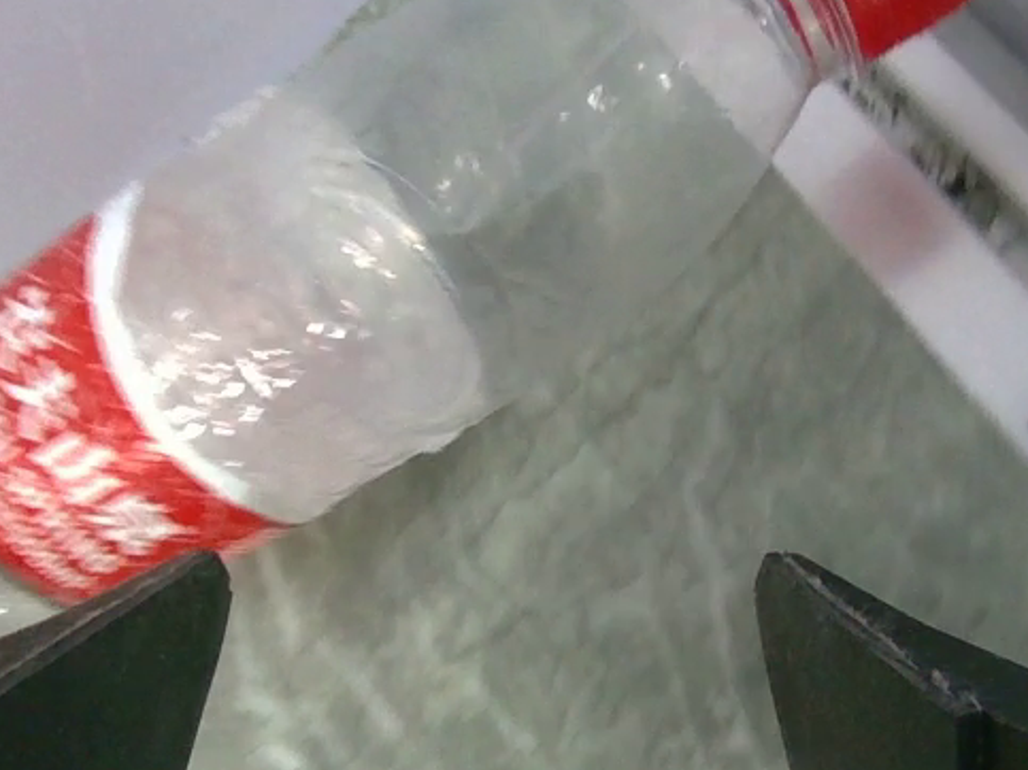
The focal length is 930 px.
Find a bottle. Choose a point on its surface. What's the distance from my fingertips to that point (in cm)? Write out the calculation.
Where the fingertips would meet: at (491, 573), depth ≈ 14.9 cm
Bottle: at (426, 218), depth ≈ 13.8 cm
Forward = object depth − fingertip depth = 13.8 − 14.9 = -1.1 cm
Right of the fingertips ≈ -0.9 cm
Down from the fingertips ≈ -5.4 cm
Distance = √(forward² + right² + down²) = √((-1.1)² + (-0.9)² + (-5.4)²) = 5.6 cm
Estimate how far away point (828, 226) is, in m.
0.163
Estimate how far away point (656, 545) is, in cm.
16.7
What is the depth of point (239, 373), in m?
0.146
